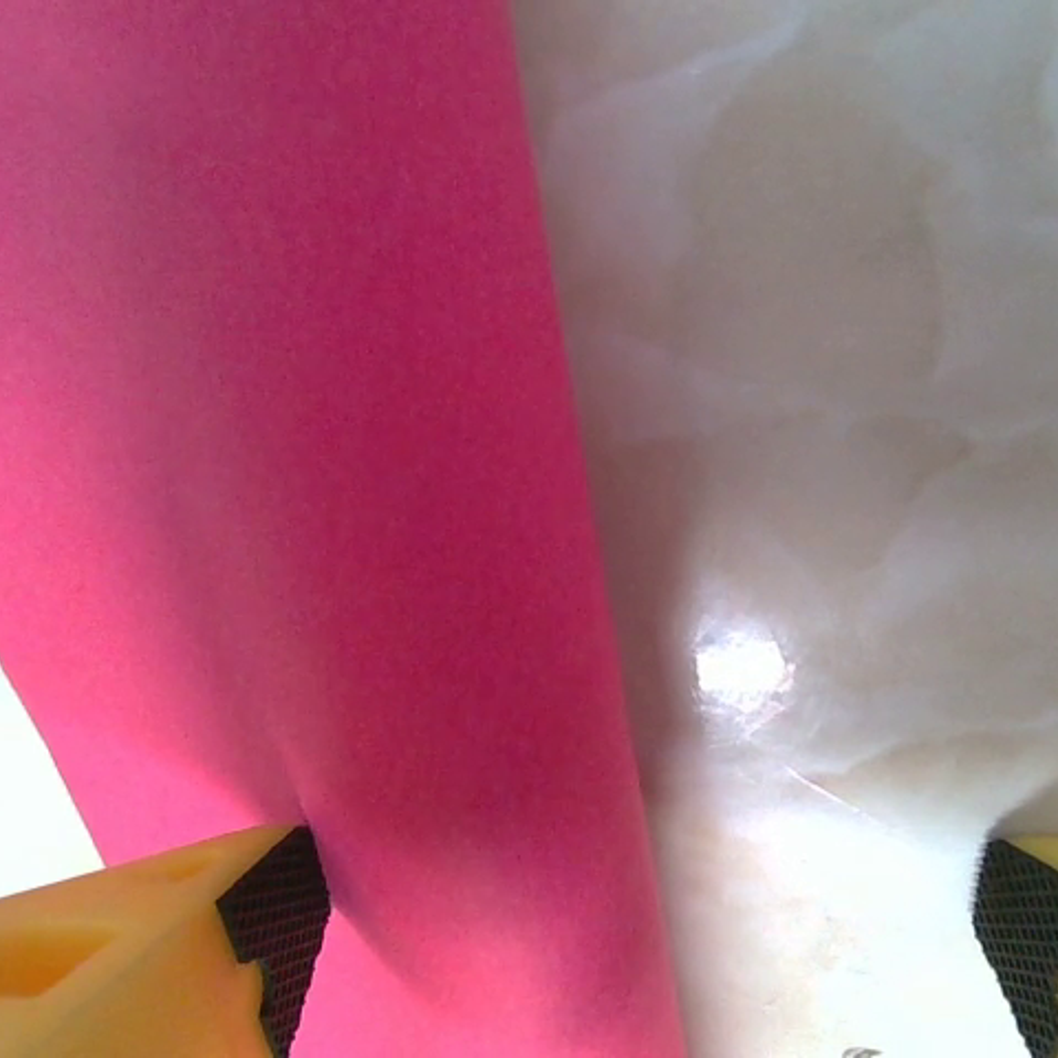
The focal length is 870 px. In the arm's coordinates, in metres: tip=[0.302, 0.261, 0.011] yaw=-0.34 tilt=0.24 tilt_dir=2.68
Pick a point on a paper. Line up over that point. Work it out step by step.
Paper: at (261, 441)
Going straight down, the gripper lands at: (672, 835)
Error right in the image ≈ -0.038 m
Error up in the image ≈ 0.046 m
Image right, in the arm's axes = (cos(yaw), sin(yaw)) = (cos(-0.34), sin(-0.34)) = (0.943, -0.333)
Image up, in the arm's axes = (-sin(yaw), cos(yaw)) = (0.333, 0.943)
Move = error right × image right + error up × image up = -0.038 × (0.943, -0.333) + 0.046 × (0.333, 0.943) = (-0.021, 0.056) m
New position = tip + move = (0.302, 0.261) + (-0.021, 0.056) = (0.281, 0.317) m
Length of the move = √((-0.021)² + 0.056²) = 0.060 m
Lined up before moving (within 0.02 m)? 0.060 ≥ 0.02, so no
